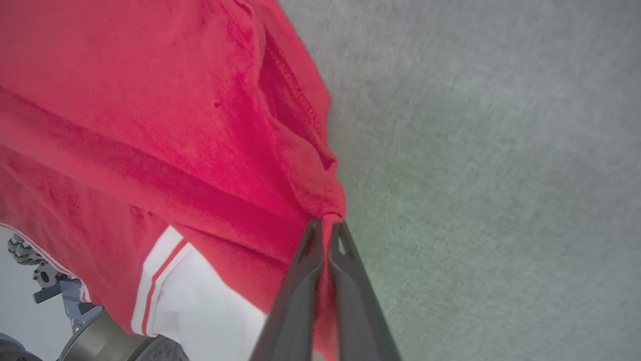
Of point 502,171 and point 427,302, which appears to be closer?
point 502,171

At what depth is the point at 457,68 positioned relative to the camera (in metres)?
0.109

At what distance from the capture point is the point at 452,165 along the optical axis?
4.63 inches

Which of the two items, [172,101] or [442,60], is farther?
[172,101]

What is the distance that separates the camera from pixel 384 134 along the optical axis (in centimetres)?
12.0

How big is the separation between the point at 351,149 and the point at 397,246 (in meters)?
0.057

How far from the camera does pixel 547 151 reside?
110mm

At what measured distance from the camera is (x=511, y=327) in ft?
0.428

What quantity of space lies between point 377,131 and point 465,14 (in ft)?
0.201

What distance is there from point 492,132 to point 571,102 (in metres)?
0.036

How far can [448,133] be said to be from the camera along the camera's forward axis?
0.115 m

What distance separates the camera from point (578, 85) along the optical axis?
0.340 ft

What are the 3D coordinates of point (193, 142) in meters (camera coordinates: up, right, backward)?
(0.021, -0.070, -0.136)

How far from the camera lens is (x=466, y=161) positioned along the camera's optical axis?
4.57 inches

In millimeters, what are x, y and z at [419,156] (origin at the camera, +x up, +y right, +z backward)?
(11, 48, -119)

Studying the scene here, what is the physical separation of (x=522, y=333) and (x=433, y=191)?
0.095m

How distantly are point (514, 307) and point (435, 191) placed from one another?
0.253 feet

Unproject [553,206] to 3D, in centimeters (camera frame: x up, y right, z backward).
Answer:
(-1.3, 11.0, -11.4)

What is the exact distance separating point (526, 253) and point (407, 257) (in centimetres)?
5.8

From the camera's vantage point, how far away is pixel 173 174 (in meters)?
0.141
